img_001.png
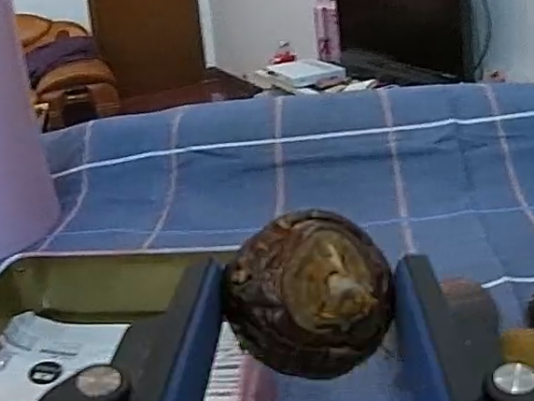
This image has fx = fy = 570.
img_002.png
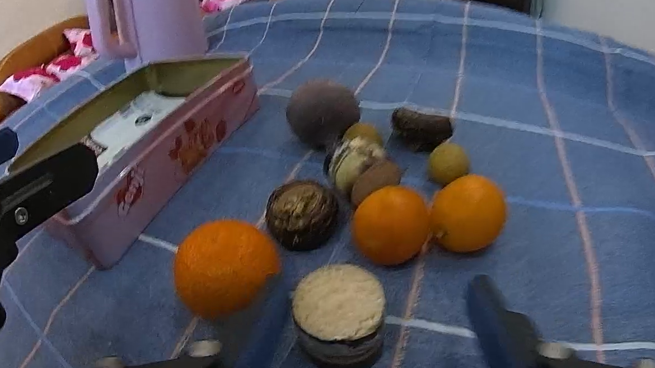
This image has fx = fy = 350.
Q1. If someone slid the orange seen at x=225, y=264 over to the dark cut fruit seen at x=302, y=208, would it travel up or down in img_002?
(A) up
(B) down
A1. (A)

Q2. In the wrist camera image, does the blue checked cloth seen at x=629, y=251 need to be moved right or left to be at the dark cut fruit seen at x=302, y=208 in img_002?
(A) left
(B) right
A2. (A)

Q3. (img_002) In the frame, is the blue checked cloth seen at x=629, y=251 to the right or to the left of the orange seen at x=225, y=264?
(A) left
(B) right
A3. (B)

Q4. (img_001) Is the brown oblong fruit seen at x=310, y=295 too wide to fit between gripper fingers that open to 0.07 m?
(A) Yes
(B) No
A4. (B)

